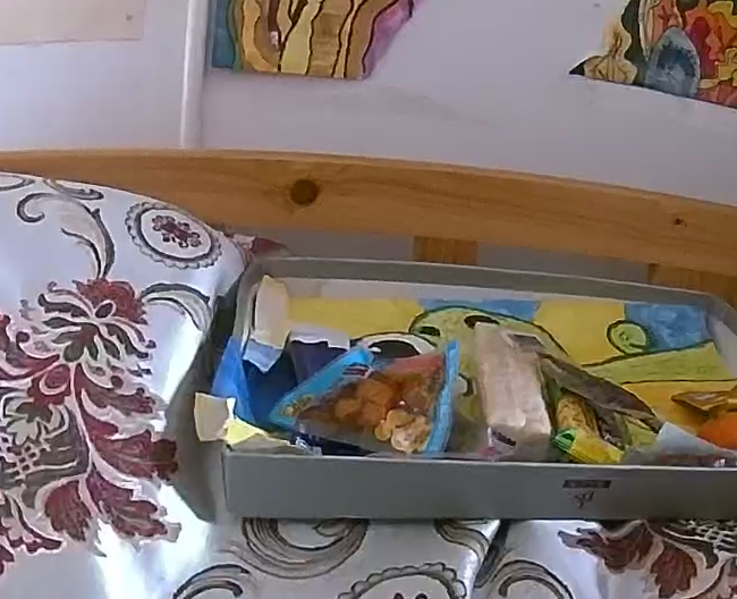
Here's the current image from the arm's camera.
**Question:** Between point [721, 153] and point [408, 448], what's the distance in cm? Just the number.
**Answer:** 46.3

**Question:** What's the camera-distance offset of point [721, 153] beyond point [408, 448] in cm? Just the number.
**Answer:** 29.4

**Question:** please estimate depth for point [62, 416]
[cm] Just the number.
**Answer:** 37.3

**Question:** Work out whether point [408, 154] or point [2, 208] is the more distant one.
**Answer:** point [408, 154]

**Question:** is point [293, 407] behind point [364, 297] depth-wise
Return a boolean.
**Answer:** false

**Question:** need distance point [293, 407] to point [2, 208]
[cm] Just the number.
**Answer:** 20.7

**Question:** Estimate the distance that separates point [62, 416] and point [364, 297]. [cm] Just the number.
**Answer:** 26.4

